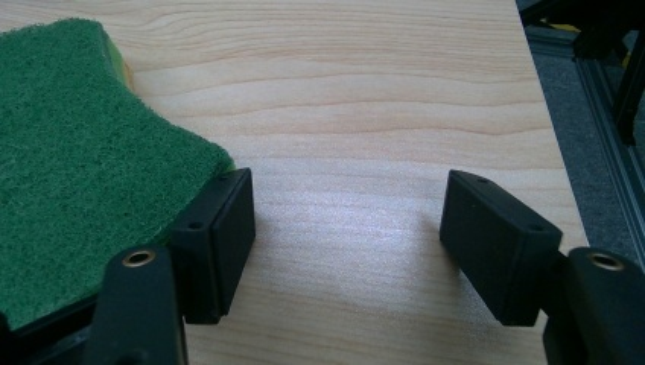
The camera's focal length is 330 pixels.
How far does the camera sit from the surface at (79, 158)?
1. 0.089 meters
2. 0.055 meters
1

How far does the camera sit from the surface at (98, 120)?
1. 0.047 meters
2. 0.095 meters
2

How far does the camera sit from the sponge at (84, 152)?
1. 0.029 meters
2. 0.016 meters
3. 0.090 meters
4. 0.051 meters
3

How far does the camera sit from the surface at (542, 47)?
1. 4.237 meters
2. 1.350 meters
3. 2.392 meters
2

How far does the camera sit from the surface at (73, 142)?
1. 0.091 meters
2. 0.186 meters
1

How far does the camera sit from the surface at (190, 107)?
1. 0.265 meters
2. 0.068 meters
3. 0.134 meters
3

